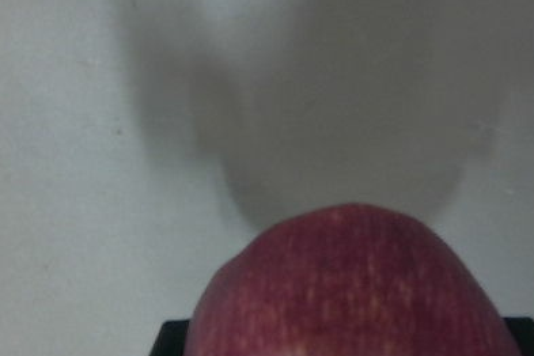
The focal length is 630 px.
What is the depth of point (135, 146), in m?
0.181
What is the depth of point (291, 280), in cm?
12.1
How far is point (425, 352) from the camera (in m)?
0.110
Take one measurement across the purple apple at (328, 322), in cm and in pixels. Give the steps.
True size ≈ 6.3 cm
Edge pixels: (192, 322), (503, 322)
Apparent size = 503 - 192 = 311 px
